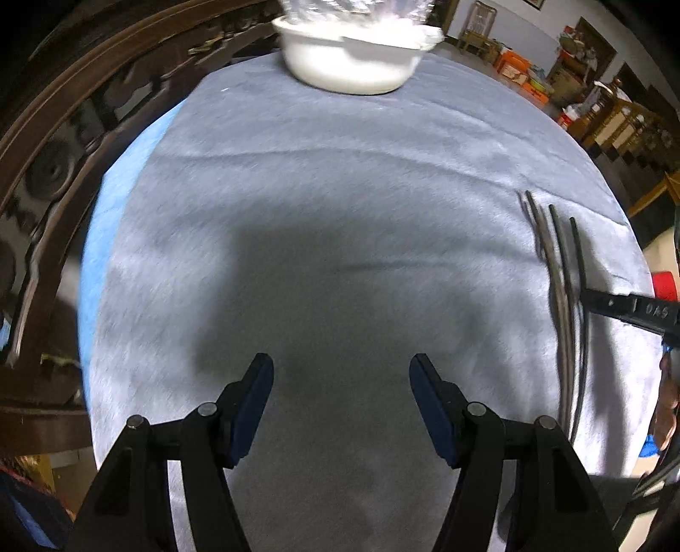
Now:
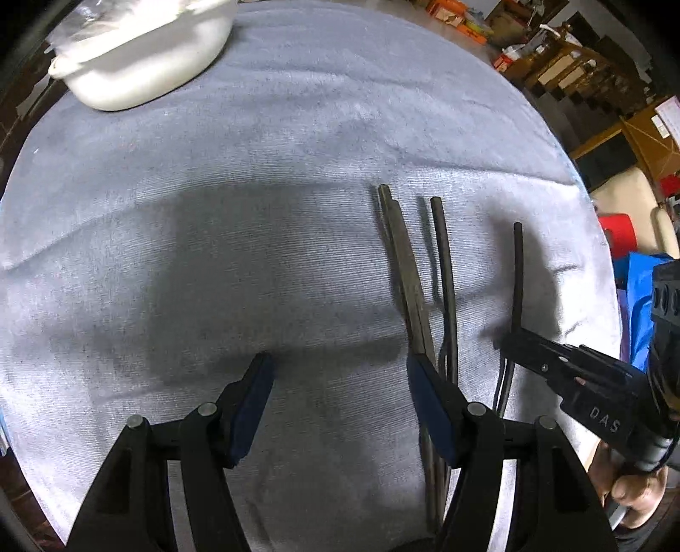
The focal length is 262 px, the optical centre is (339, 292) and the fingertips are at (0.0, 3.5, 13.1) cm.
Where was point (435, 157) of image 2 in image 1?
[543, 186]
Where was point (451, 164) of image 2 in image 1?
[552, 193]
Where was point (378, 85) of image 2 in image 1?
[505, 134]
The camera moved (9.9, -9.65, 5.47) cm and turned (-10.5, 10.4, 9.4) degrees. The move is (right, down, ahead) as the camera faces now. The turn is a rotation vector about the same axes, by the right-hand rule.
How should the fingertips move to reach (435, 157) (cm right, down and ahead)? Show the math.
In image 1: (543, 186)
Lens distortion: too large to triangulate
Depth by eye ≈ 17.2 cm
Right of the camera ≈ 7.4 cm
Down from the camera ≈ -10.4 cm
From the fingertips = (right, down, depth) - fingertips = (7.4, -10.4, 17.2) - (0.0, 3.5, 13.1) = (7.4, -13.9, 4.1) cm
If I closed now, would that point be between the fingertips? no
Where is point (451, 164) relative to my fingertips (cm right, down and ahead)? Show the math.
In image 1: (552, 193)
Lens distortion: too large to triangulate
Depth by eye ≈ 17.5 cm
Right of the camera ≈ 8.8 cm
Down from the camera ≈ -10.0 cm
From the fingertips = (right, down, depth) - fingertips = (8.8, -10.0, 17.5) - (0.0, 3.5, 13.1) = (8.8, -13.5, 4.4) cm
If I closed now, would that point be between the fingertips? no
